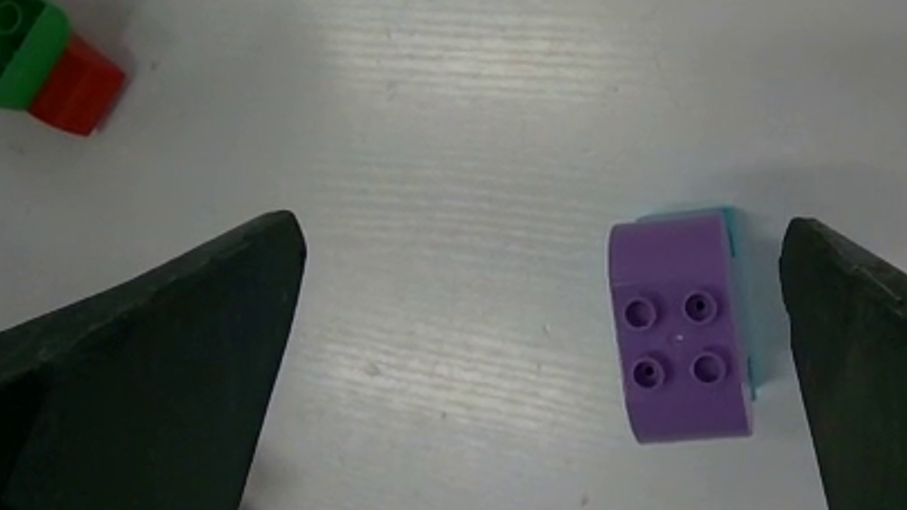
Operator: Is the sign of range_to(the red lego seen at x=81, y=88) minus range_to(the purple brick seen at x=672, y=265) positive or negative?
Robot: positive
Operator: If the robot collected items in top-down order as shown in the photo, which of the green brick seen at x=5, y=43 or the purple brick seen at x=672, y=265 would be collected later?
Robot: the purple brick
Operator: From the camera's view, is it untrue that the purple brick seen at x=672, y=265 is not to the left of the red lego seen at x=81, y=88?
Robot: no
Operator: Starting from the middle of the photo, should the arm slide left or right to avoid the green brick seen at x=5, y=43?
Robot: right
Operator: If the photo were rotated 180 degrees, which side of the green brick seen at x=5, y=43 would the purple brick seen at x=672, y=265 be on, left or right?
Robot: left
